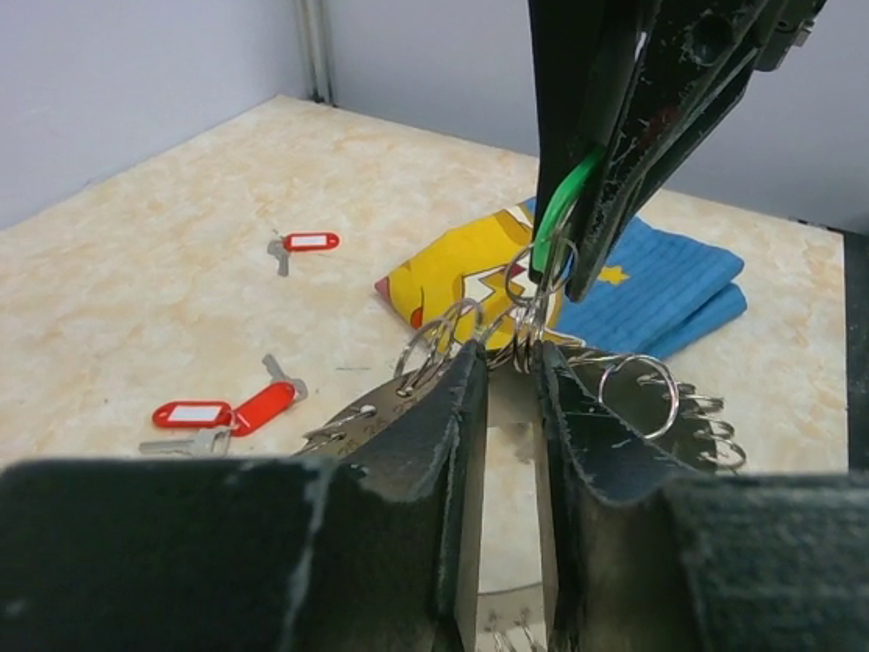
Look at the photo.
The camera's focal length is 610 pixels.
What is the remaining forward travel for the fingers to reach the red tag at (275,398)? Report lengths in cm. No need to be exact. Reply in plain English.
Along the tool axis, the red tag at (275,398) sits beyond the tool tip by 11 cm.

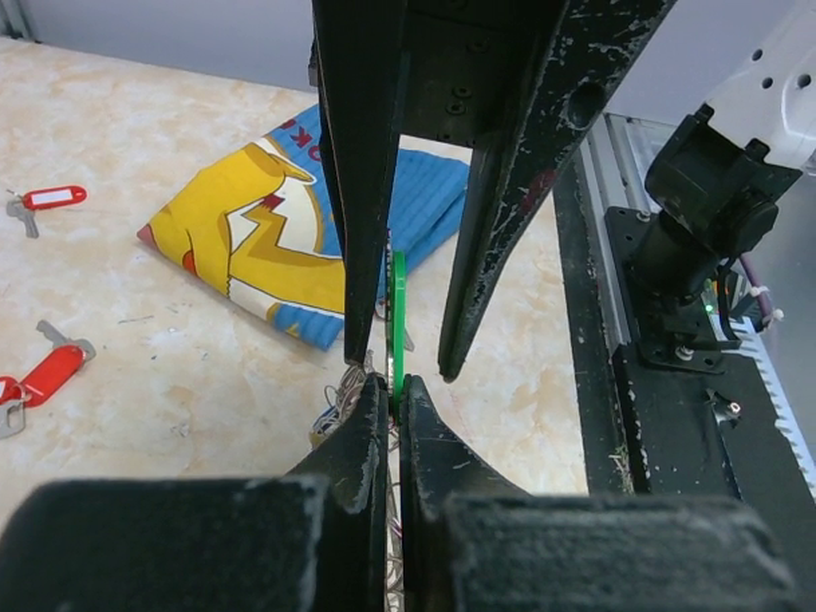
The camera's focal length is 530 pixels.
What is the remaining forward travel for the fingers to reach the cloth at (248,226)? Report lengths in cm. No need to be exact. Reply in plain English.
Along the tool axis, the cloth at (248,226) sits beyond the tool tip by 25 cm.

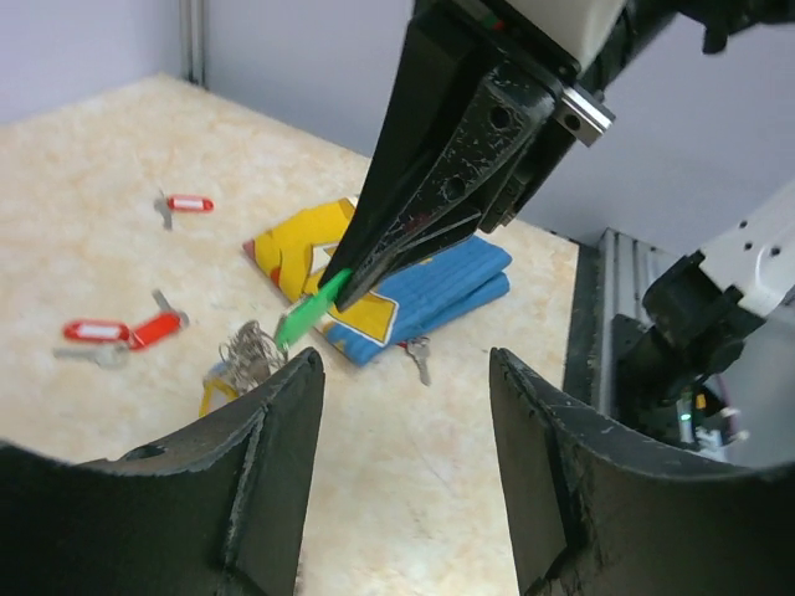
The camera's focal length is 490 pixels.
What is the remaining forward travel for the fingers to reach the bare silver key at (112,354)? Report lengths in cm. No need to be exact. Reply in plain English.
Along the tool axis, the bare silver key at (112,354) sits beyond the tool tip by 13 cm.

